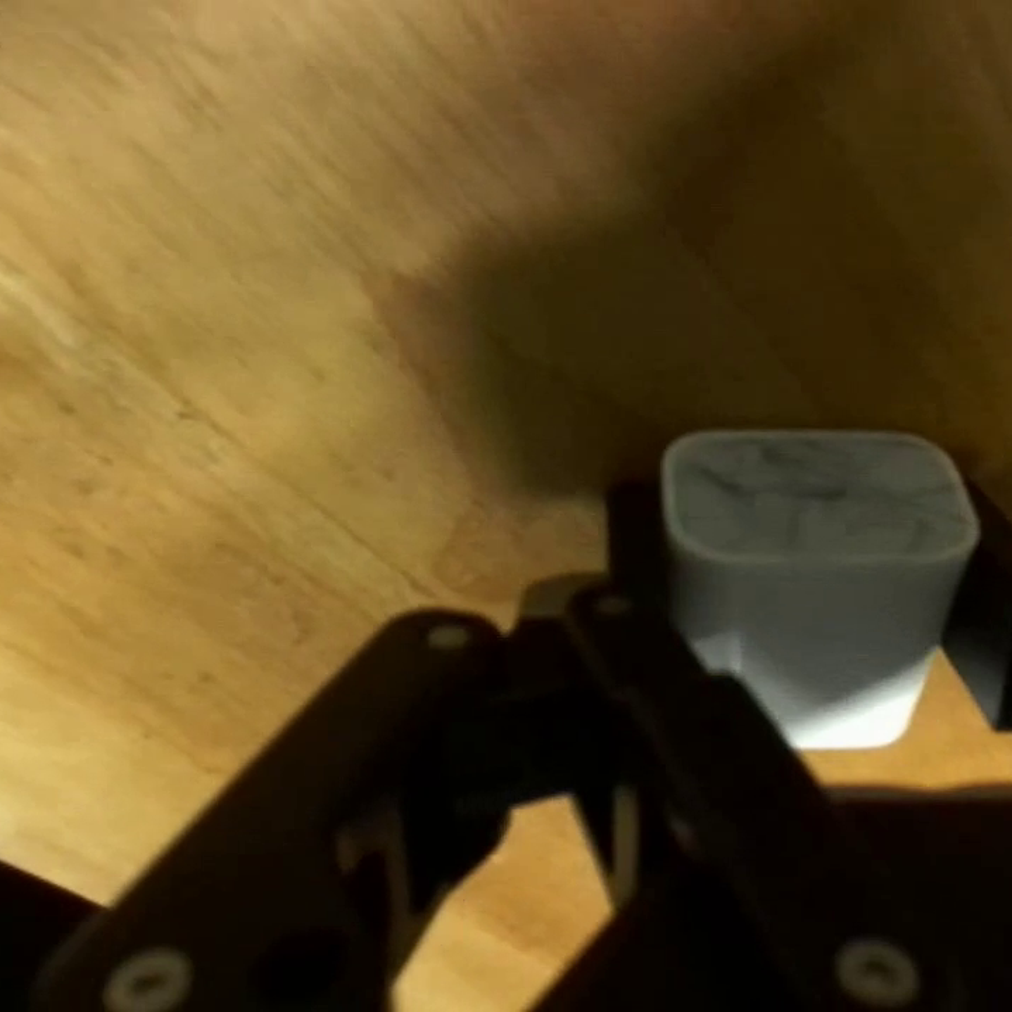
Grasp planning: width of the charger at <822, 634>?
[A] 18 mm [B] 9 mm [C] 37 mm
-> [C]
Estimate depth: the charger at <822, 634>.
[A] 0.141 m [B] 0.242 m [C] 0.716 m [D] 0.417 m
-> [A]
